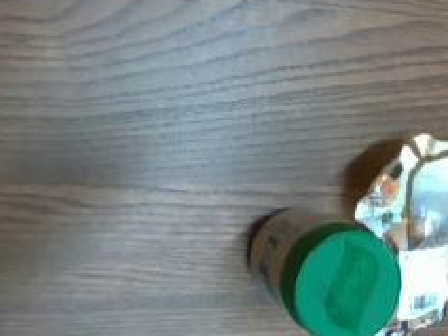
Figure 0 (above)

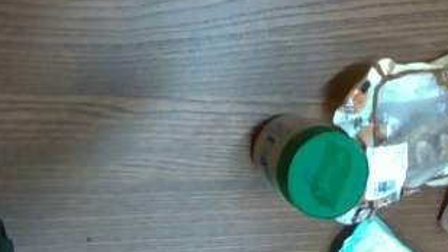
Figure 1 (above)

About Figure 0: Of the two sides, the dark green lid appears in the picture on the right.
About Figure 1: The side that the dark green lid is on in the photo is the right.
